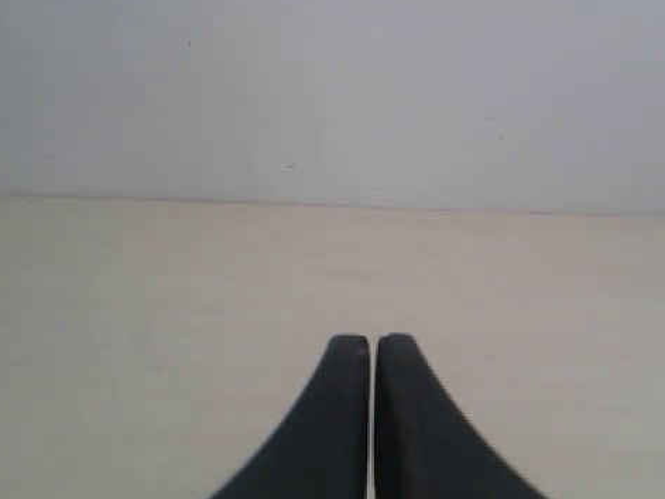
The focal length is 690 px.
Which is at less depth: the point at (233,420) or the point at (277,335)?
The point at (233,420).
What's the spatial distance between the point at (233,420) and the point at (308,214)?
28.4 centimetres.
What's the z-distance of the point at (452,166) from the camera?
66.7 centimetres.
